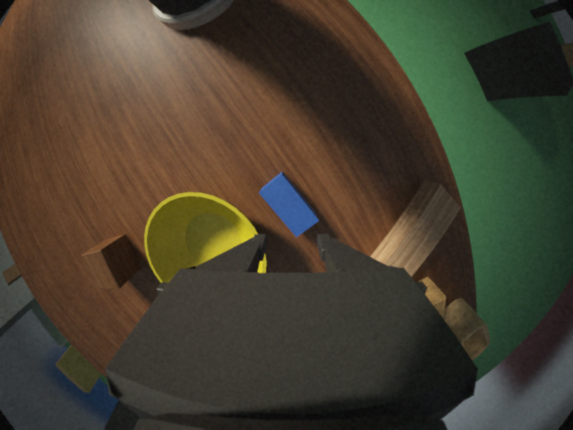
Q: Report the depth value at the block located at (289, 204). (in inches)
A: Looks like 6.7 in.
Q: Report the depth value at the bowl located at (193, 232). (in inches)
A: Looks like 7.9 in.
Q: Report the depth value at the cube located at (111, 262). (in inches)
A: Looks like 6.8 in.
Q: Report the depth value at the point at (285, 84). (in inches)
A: Looks like 6.4 in.
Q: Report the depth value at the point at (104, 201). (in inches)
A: Looks like 7.7 in.
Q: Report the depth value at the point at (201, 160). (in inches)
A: Looks like 7.2 in.
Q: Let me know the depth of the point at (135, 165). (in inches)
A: The camera is 7.2 in from the point at (135, 165).
